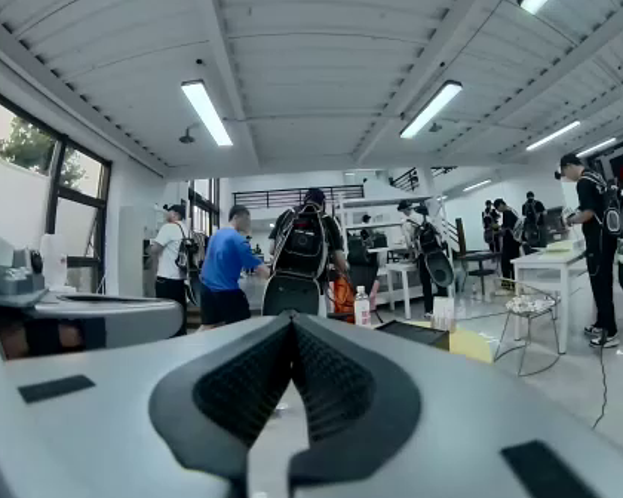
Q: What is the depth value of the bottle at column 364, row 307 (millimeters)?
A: 941 millimeters.
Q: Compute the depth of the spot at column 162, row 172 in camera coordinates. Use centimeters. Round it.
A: 359 centimeters.
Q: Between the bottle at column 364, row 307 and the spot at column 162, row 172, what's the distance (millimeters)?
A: 4366 millimeters.
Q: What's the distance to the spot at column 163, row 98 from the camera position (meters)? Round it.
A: 1.89 meters.
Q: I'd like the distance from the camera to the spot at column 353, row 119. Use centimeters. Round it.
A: 284 centimeters.
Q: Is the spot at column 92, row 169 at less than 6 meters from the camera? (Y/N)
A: Y.
